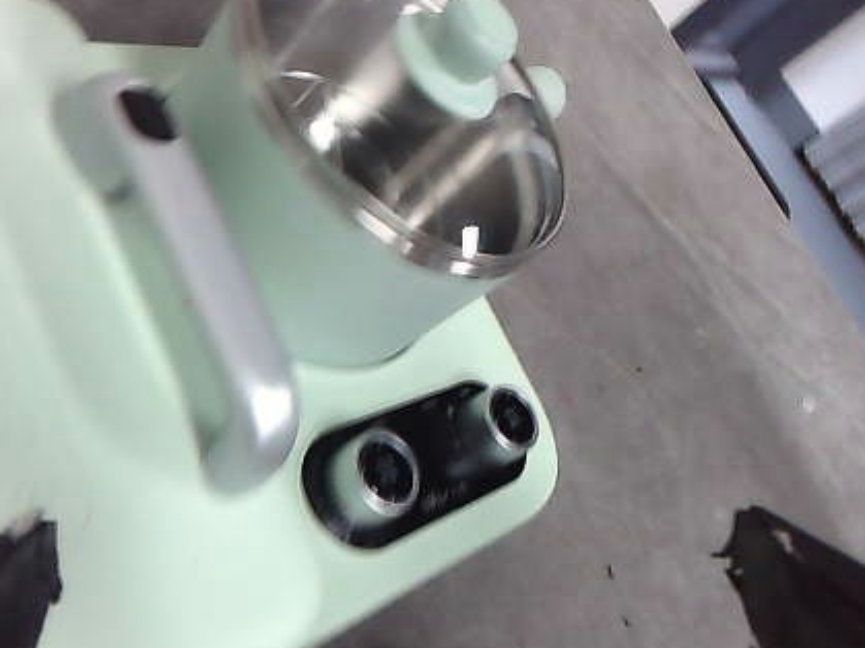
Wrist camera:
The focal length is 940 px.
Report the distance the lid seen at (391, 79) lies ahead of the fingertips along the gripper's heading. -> 0.269 m
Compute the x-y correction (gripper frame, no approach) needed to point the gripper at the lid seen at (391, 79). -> left: 0.003 m / up: 0.030 m
